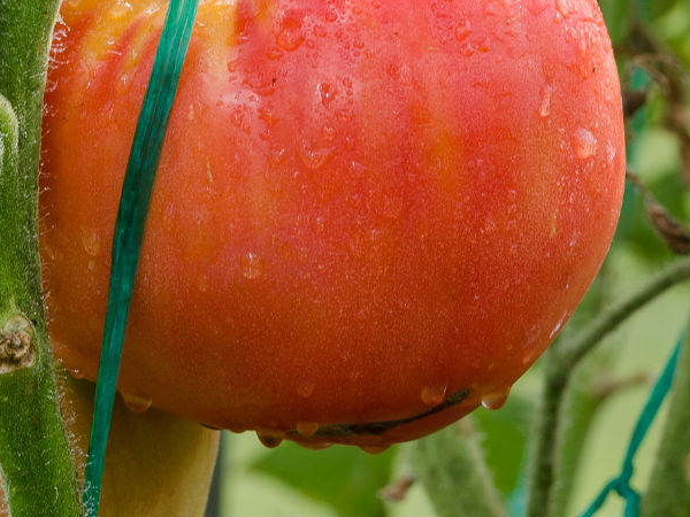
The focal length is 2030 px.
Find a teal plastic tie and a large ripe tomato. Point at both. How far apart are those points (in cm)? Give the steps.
Teal plastic tie: at (166, 91), depth ≈ 33.1 cm
Large ripe tomato: at (339, 167), depth ≈ 33.3 cm
Difference across the image ≈ 3.1 cm
Depth difference = 33.3 - 33.1 = 0.2 cm
Total distance = sqrt(difference across the image^2 + depth difference^2) = sqrt(3.1^2 + 0.2^2) = 3.1 cm
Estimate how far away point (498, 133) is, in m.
0.34
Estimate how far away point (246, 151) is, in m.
0.33
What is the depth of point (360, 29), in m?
0.34
